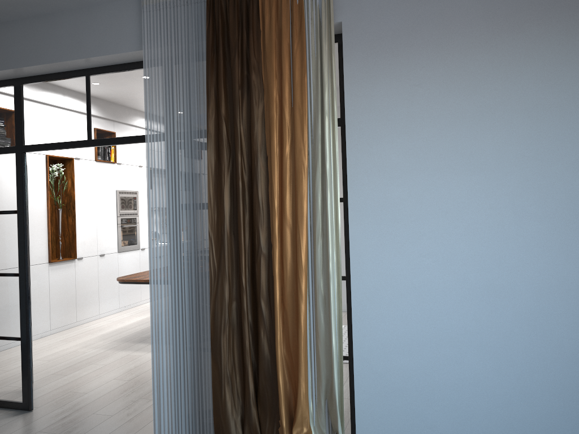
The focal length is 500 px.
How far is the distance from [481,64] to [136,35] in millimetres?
2288

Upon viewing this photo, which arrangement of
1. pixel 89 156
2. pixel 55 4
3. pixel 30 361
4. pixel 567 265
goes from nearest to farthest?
1. pixel 567 265
2. pixel 55 4
3. pixel 30 361
4. pixel 89 156

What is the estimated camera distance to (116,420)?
382 cm

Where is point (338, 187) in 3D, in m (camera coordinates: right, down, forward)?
(0.29, -0.10, 3.01)

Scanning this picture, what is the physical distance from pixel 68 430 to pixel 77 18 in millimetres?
3009

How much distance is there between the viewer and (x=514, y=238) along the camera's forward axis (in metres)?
2.78

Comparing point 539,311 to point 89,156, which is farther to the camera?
point 89,156

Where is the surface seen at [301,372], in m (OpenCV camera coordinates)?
(0.07, 1.00, 2.96)

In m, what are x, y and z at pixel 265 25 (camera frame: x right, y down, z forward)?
(-0.15, -1.11, 3.13)

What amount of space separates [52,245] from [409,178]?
5.90 meters

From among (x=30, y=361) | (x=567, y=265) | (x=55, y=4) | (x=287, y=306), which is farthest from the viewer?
(x=30, y=361)

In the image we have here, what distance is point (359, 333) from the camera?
304 centimetres

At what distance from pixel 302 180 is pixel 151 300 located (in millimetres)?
1345

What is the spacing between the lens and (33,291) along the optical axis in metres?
6.39

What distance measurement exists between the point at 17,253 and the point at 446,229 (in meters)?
3.36

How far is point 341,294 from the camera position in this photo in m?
2.99

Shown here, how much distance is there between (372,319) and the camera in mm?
3015

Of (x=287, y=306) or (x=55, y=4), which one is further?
(x=55, y=4)

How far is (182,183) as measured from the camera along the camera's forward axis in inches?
131

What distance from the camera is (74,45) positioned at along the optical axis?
3.66m

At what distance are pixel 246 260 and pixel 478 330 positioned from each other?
4.67 feet

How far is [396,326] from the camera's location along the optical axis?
2.97m

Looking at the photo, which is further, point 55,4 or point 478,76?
point 55,4
